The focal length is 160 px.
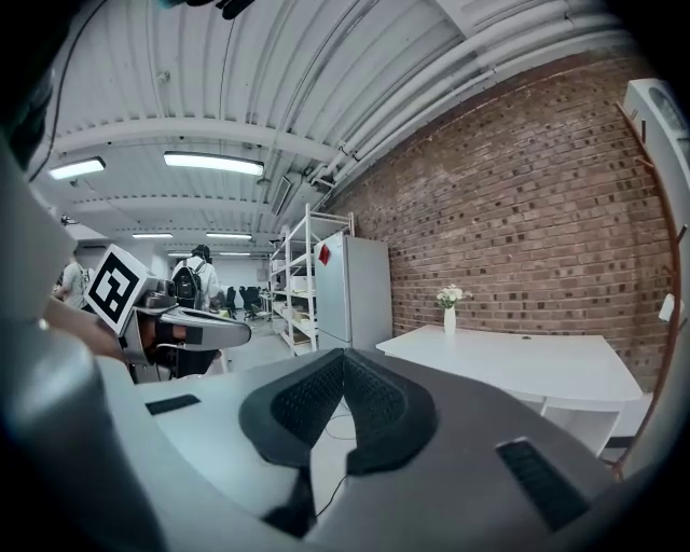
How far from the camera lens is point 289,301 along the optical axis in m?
2.474

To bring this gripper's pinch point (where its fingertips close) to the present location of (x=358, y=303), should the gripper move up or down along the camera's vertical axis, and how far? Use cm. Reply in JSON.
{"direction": "down", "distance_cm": 18.2}

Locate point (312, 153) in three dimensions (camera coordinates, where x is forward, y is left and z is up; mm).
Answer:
(1778, 407, 1538)

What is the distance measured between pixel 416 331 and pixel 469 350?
17.98 inches

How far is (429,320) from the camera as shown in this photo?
1.263 metres

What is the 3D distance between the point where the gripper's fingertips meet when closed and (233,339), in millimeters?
137

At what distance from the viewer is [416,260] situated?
1.372 m

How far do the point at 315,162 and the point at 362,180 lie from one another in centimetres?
87.6

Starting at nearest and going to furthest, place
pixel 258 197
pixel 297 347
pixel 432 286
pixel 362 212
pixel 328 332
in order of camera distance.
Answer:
pixel 432 286 → pixel 328 332 → pixel 362 212 → pixel 297 347 → pixel 258 197

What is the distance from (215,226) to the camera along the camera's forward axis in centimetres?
411.1

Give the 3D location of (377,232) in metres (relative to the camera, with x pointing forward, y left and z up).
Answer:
(1.778, -0.378, 0.474)

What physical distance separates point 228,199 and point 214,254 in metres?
2.336

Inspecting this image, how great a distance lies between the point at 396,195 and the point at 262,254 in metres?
4.755

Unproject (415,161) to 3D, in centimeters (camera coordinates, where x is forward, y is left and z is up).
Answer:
(130.4, -68.3, 108.5)

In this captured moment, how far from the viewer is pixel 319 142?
1795 mm

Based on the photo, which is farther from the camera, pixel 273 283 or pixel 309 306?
pixel 273 283

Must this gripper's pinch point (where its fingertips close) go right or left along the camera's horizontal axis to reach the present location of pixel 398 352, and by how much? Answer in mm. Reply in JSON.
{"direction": "right", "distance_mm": 305}

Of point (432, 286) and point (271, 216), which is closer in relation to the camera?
point (432, 286)

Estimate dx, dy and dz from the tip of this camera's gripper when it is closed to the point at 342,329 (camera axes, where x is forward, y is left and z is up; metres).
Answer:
(1.146, 0.008, -0.382)

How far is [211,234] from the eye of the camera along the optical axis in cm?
370.0

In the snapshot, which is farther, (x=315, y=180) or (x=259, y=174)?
(x=315, y=180)

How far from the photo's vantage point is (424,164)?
4.055ft

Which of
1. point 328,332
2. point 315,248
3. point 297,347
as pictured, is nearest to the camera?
point 328,332

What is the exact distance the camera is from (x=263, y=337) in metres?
3.353

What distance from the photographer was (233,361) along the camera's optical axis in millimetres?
2134

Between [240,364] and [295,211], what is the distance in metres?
2.969

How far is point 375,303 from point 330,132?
211.0 cm
